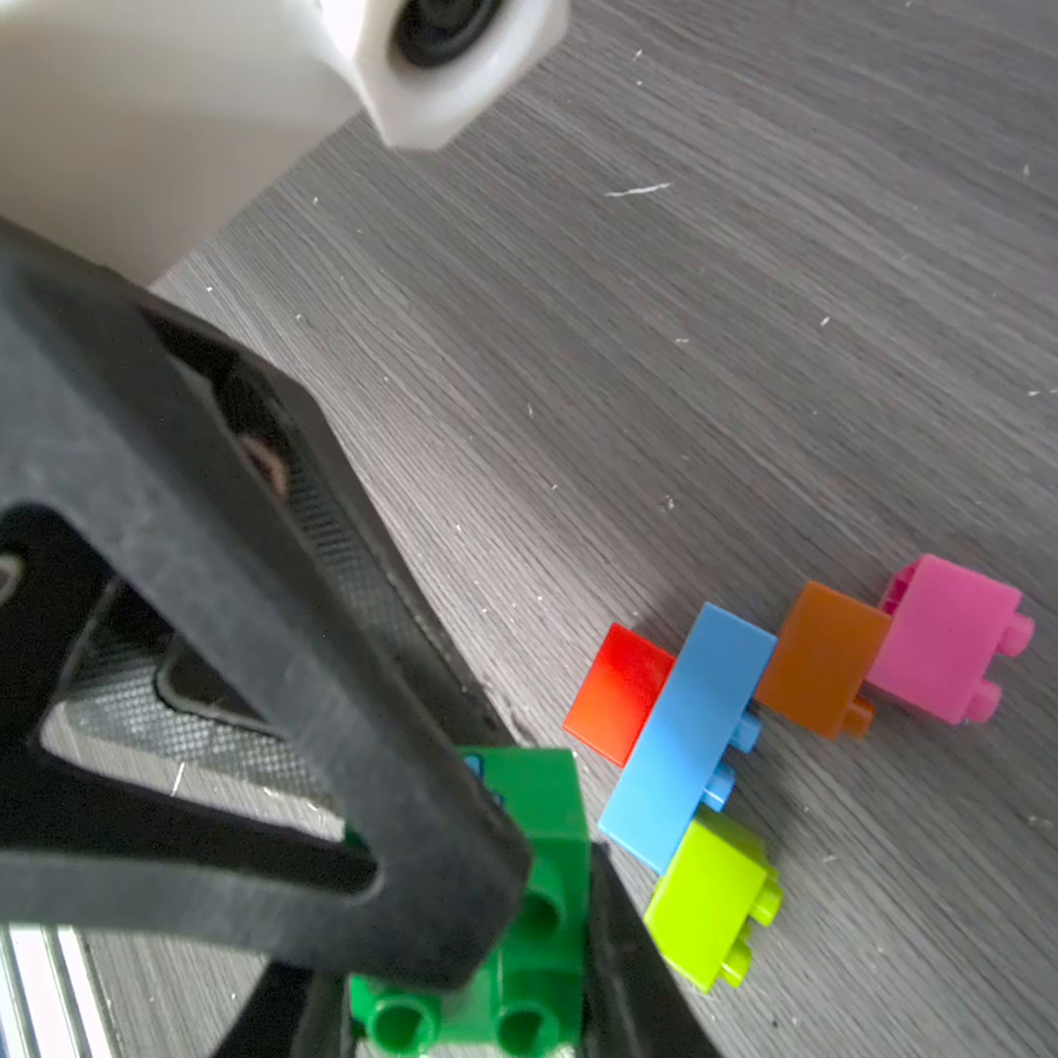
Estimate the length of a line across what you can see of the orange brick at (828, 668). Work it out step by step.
Actual span ≈ 3.0 cm
Opposite edges: (804, 725), (858, 601)
Span in the image = √((858 − 804)² + (725 − 601)²) = 135 px
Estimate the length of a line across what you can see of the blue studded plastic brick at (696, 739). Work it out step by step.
Actual span ≈ 6.2 cm
Opposite edges: (639, 858), (752, 625)
Span in the image = √((752 − 639)² + (858 − 625)²) = 259 px
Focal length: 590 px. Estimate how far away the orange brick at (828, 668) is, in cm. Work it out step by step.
Distance from the camera = focal length × actual span ÷ span in the image = 590 × 3.0 ÷ 135 = 13.1 cm
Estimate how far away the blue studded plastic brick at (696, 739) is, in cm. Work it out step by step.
Distance from the camera = focal length × actual span ÷ span in the image = 590 × 6.2 ÷ 259 = 14.1 cm
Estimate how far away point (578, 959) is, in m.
0.071
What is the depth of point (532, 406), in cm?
22.3
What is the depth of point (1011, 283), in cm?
16.7
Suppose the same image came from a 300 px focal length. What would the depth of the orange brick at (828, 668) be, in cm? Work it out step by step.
Distance from the camera = focal length × actual span ÷ span in the image = 300 × 3.0 ÷ 135 = 6.7 cm
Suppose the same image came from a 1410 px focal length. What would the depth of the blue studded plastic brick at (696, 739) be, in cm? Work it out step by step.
Distance from the camera = focal length × actual span ÷ span in the image = 1410 × 6.2 ÷ 259 = 33.8 cm
